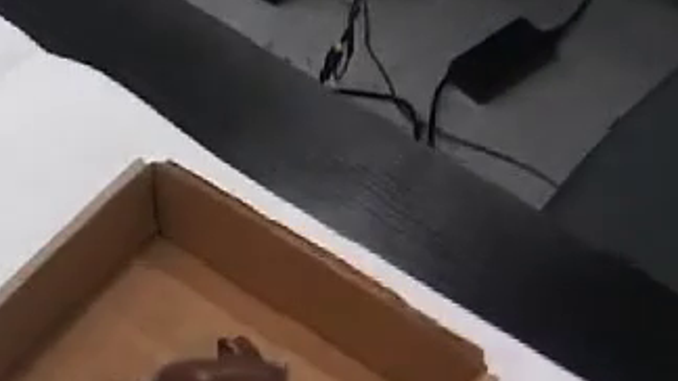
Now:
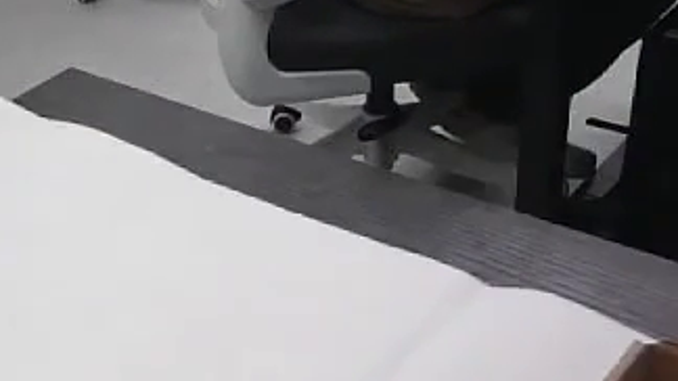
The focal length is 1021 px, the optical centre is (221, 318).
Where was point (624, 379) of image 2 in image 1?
[112, 203]
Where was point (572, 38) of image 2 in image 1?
out of view
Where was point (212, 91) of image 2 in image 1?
out of view
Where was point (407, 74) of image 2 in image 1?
out of view
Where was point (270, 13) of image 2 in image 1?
out of view
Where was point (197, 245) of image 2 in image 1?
out of view
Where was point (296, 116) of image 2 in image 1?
out of view
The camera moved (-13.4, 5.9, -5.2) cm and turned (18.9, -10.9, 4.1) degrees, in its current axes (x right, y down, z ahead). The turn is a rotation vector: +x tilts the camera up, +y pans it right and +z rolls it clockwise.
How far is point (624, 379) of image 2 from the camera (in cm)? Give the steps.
Match in image 1: (112, 203)
Lens distortion: small
Without the rotation = (112, 203) rotated by (-18.9, 10.9, -4.1) degrees = (313, 546)
Disparity in x = 313 − 624 = -311 px
Pixels from centre = 313 − 221 = 92 px
Depth = (focal length × move right − pixels from centre × move ahead) / disparity = (1021 × (-13.4) − 92 × (-5.2)) / (-311) = (-13681.4 − (-478.4)) / (-311) = -13203 / (-311) = 42.5 cm
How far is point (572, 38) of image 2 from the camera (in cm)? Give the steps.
Match in image 1: out of view, so can't triangulate
Depth ≈ 136.8 cm
